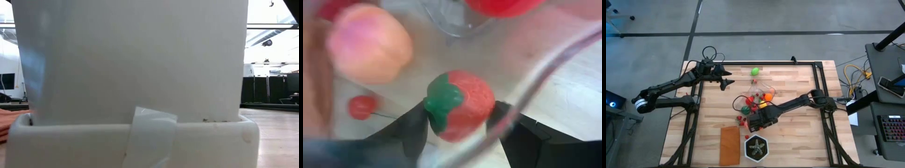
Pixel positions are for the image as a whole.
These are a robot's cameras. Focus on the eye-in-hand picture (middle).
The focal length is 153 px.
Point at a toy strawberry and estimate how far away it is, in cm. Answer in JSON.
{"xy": [459, 112], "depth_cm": 7.8}
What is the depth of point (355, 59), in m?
0.093
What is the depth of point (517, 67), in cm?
12.0
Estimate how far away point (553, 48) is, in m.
0.110
